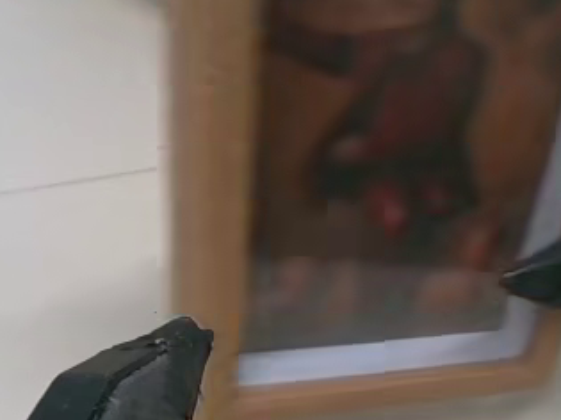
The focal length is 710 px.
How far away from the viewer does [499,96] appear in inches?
6.89

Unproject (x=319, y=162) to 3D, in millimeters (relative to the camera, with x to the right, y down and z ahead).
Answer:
(10, -11, 173)

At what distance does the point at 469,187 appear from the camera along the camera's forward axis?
0.18 m

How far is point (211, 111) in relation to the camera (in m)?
0.16

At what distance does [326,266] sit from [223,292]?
28 mm

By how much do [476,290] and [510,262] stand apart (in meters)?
0.01

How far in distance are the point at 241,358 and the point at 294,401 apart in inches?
0.81

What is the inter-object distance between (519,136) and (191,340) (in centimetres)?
11.5

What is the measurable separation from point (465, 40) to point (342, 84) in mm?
32

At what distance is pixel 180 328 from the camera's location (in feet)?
0.34

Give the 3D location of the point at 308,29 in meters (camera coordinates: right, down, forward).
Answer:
(0.007, -0.039, 0.157)

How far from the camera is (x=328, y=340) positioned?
19.8 centimetres

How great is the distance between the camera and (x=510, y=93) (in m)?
0.17

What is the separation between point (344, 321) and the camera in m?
0.20

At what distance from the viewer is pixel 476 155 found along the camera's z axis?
7.12 inches

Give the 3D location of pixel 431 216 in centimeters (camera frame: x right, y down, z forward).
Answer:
(4.1, 0.2, 18.6)

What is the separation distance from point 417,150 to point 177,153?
0.06 m

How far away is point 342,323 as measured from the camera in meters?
0.20
